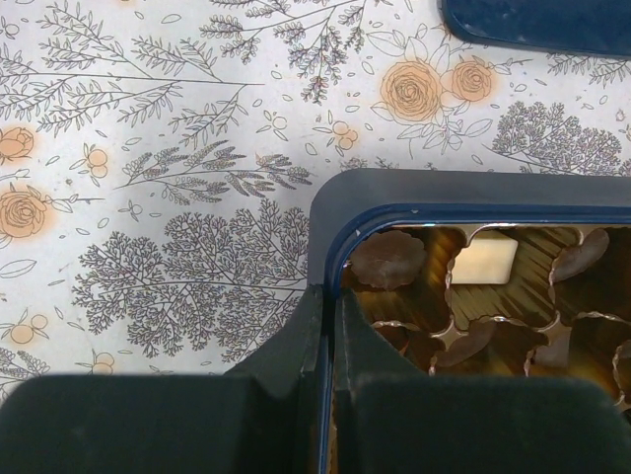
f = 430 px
Depth check: is the point at (531, 61) in front of the point at (425, 336) from the camera's point of view? (Y/N)
N
I wonder if the point at (68, 247) is further away from the camera than the point at (478, 363). (Y/N)
Y
0.4 m — is the point at (25, 300) closer than that to the camera? (Y/N)
Y
What distance separates the point at (14, 69) from the camera, in metres? No need to be exact. Digits only.
0.25
What's the distance from my viewpoint to the point at (534, 78), in metres? No need to be exact. Digits only.
0.27
